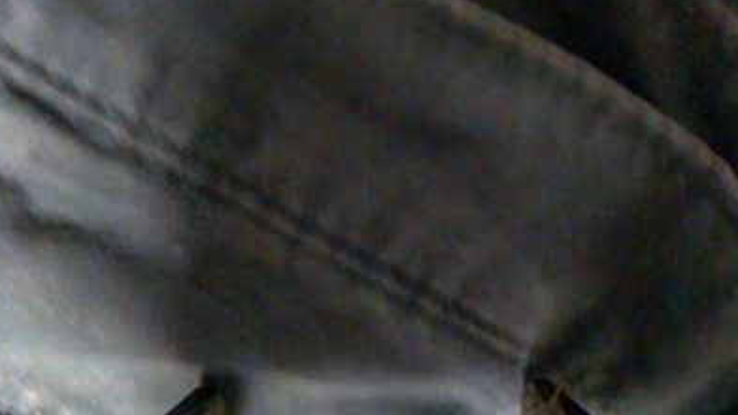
(1) i need the depth for the point at column 27, row 234
In mm, please. Use a full sentence.
Solution: The point at column 27, row 234 sits 89 millimeters from the camera.
(2) Calculate the distance from the point at column 46, row 163 to the point at column 561, row 193. In mm, please. Use a full sentence.
Solution: The estimated distance from the point at column 561, row 193 to the point at column 46, row 163 is 74 millimeters.
(3) camera to the point at column 299, row 165 distance pls
In mm, please. Use a full sentence.
Solution: From the lens, the point at column 299, row 165 is about 88 millimeters away.
(4) What's the as-the-crow-flies distance from the point at column 299, row 165 to the point at column 674, row 116? In mm, please. Use a full sentence.
Solution: The vector from the point at column 299, row 165 to the point at column 674, row 116 has a length of 55 millimeters.
(5) Range to the point at column 561, row 193? In mm, please. Use a full sentence.
Solution: The distance between the lens and the point at column 561, row 193 is 91 millimeters.
(6) Find the distance between the point at column 46, row 163 and the camera. In mm, please. Use a full sentence.
Solution: The depth at the point at column 46, row 163 is 86 millimeters.
(7) How far does the camera sit from the point at column 257, row 359? In mm, please. Use a full sentence.
Solution: The depth of the point at column 257, row 359 is 97 millimeters.
